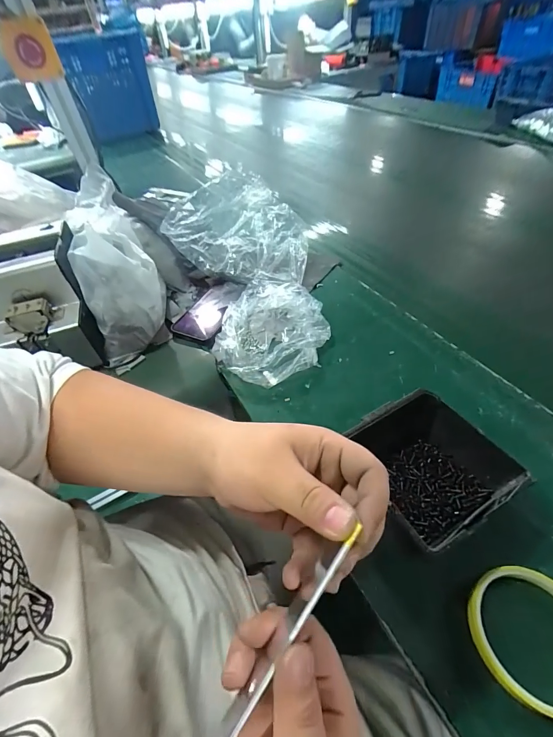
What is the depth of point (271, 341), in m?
0.46
